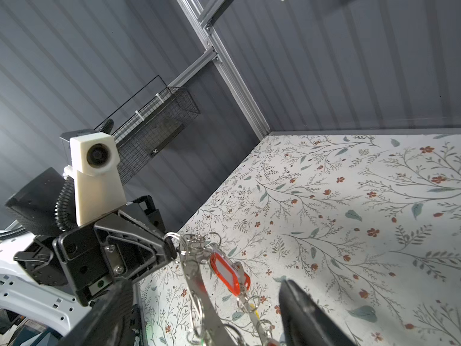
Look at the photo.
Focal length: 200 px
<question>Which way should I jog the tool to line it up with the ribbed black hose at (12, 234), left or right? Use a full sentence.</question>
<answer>Relative to the gripper, the ribbed black hose at (12, 234) is on the left.</answer>
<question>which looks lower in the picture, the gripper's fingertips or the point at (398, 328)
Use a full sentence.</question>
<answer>In the picture, the point at (398, 328) appears lower than the gripper's fingertips.</answer>
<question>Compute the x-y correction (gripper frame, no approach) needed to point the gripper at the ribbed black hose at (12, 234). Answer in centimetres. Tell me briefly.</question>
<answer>It's 31.0 centimetres left and 13.8 centimetres down.</answer>
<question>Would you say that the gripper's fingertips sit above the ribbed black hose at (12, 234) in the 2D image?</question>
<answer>No.</answer>
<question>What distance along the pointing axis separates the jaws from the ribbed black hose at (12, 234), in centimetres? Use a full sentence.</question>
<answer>The ribbed black hose at (12, 234) lies ahead of the gripper tips, along the gripper axis, by 19.2 centimetres.</answer>
